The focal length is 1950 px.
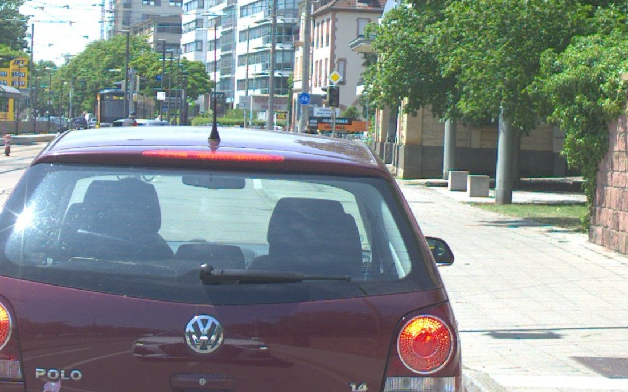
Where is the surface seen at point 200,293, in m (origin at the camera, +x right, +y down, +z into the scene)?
(-0.32, 0.27, 5.43)

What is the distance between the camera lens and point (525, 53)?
39.5 metres

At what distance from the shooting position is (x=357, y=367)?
542 centimetres

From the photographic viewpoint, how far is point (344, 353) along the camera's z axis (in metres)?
5.43

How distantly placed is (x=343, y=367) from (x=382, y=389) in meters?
0.13

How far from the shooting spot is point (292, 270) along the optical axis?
19.2ft

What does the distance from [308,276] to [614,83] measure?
17.0m

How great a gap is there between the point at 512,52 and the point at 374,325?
34200 millimetres

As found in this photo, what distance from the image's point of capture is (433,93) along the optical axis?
5350 cm

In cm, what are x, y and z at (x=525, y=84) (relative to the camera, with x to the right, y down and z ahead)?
(432, -226, 3991)

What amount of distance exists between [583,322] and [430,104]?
38391mm

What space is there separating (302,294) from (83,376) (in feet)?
2.12

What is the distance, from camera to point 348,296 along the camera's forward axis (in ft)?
18.2

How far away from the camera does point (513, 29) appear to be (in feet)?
132

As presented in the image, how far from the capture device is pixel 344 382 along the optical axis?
545 cm

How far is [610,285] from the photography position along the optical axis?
737 inches

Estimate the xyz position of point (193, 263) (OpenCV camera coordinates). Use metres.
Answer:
(-0.35, 0.20, 5.75)

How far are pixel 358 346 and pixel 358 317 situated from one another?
0.08 metres
